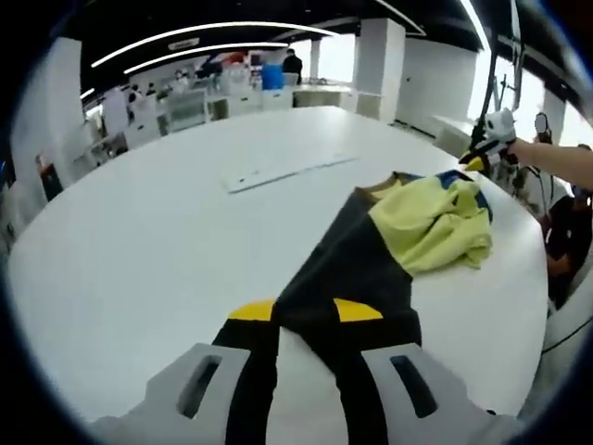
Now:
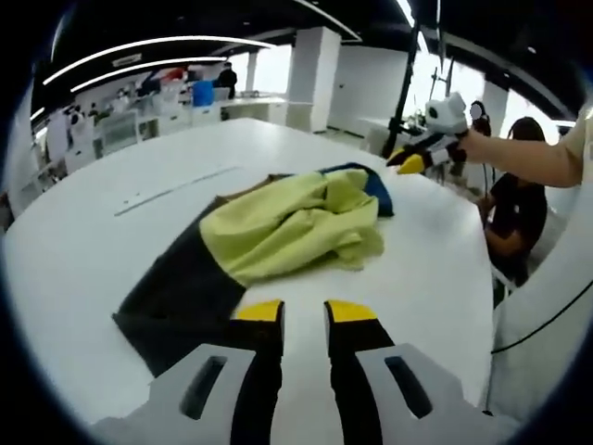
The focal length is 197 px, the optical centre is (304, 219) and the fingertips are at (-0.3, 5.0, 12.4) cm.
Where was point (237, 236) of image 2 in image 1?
[408, 232]
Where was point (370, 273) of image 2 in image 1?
[483, 272]
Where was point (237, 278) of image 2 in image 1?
[408, 270]
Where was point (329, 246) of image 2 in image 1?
[466, 247]
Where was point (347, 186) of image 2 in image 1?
[471, 197]
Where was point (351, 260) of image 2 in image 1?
[473, 260]
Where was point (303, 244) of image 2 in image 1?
[451, 244]
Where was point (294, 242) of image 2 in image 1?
[443, 241]
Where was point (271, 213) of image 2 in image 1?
[424, 214]
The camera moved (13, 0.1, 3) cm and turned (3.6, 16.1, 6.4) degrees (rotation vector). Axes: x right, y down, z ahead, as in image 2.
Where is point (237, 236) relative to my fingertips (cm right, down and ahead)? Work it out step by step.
Same point in image 1: (408, 232)
Lens distortion: too large to triangulate
Depth ≈ 19.7 cm
Right of the camera ≈ -6.9 cm
Down from the camera ≈ 1.8 cm
From the fingertips = (right, down, depth) − fingertips = (-6.9, 1.8, 19.7) − (-0.3, 5.0, 12.4) = (-6.6, -3.2, 7.3) cm
Would closing now pinch that exact spot? no
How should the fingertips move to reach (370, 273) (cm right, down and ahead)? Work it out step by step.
Same point in image 1: (483, 272)
Lens distortion: too large to triangulate
Depth ≈ 21.9 cm
Right of the camera ≈ 7.9 cm
Down from the camera ≈ 6.4 cm
From the fingertips = (right, down, depth) − fingertips = (7.9, 6.4, 21.9) − (-0.3, 5.0, 12.4) = (8.2, 1.4, 9.5) cm
Would closing now pinch that exact spot? no
